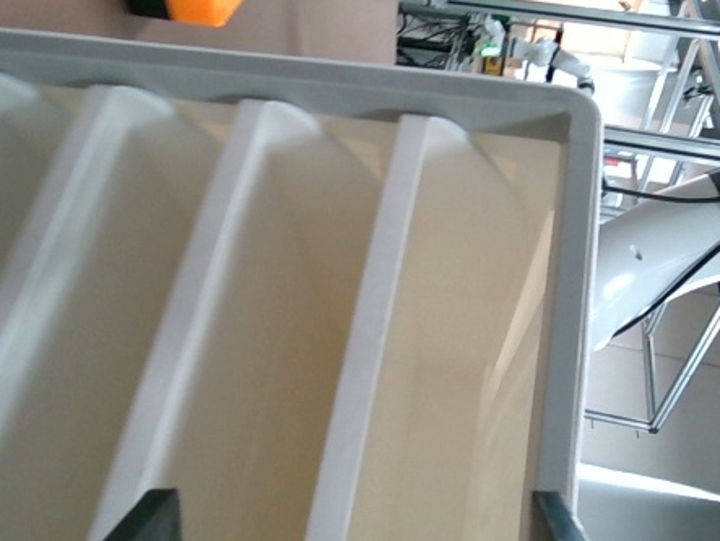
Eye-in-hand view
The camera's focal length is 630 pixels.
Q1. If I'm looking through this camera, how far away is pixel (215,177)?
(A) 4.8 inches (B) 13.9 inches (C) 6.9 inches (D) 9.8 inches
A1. (D) 9.8 inches

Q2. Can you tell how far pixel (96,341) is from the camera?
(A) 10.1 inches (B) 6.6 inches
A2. (A) 10.1 inches

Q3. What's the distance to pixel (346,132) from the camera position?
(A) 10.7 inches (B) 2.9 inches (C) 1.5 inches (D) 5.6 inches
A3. (A) 10.7 inches

